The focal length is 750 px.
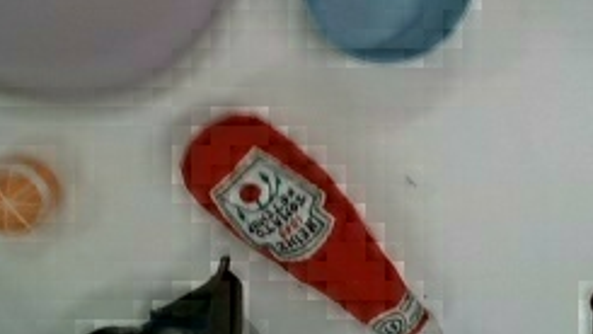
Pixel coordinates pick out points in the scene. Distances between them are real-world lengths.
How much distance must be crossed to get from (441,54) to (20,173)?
0.288 meters

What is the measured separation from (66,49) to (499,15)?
290 mm

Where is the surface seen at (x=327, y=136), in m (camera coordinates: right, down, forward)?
(0.021, -0.020, 0.495)

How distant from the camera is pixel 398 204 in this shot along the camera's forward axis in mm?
492

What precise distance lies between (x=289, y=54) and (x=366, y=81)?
5.5 centimetres

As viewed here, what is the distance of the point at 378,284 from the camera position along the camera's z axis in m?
0.464

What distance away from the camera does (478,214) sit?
49.3 cm

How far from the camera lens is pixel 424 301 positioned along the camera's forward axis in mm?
488

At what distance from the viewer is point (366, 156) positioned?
495 millimetres

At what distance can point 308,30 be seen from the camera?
19.62 inches

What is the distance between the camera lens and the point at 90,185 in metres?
0.495

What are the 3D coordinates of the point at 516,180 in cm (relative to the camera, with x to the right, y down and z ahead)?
(14.5, 0.9, 49.6)

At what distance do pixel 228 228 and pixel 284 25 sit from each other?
14.1cm

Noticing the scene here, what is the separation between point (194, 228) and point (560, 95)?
0.258 metres

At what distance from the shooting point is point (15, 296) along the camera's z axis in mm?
493

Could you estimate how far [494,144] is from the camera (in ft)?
1.635

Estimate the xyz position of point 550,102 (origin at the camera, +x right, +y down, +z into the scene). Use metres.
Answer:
(0.168, -0.043, 0.500)

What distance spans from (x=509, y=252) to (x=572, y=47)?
144 millimetres
